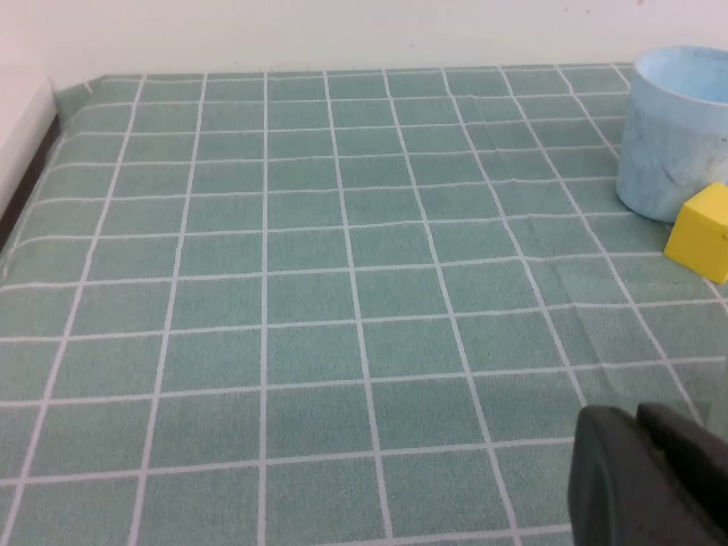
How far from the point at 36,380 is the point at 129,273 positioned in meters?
0.080

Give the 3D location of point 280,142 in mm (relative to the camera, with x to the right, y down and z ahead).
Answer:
(-61, -97, 492)

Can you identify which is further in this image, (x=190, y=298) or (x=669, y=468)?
(x=190, y=298)

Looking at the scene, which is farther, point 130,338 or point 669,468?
point 130,338

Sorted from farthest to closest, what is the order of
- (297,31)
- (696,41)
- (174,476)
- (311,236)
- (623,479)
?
(696,41)
(297,31)
(311,236)
(174,476)
(623,479)

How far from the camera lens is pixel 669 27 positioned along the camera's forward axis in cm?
59.5

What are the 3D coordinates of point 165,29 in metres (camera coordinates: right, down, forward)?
(-0.159, -0.199, 0.554)

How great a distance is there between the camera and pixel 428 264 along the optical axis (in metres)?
0.390

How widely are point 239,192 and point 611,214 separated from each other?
23.3cm

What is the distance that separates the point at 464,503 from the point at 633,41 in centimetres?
47.7

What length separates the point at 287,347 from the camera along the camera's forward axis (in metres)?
0.339

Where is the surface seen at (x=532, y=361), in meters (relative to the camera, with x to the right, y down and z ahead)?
(0.081, 0.040, 0.335)

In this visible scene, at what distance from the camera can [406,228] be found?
41.5 centimetres

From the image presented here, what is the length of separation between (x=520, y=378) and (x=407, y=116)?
26.5cm

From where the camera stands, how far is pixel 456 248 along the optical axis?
15.81 inches

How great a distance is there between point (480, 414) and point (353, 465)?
0.063 m

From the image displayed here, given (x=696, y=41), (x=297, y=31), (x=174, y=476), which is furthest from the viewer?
(x=696, y=41)

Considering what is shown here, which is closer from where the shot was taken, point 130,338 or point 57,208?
point 130,338

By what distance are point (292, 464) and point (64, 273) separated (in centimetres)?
17.9

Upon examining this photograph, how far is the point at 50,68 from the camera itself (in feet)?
1.857

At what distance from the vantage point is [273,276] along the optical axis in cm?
38.0

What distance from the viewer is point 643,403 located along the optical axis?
317mm

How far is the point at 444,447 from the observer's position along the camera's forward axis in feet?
0.972
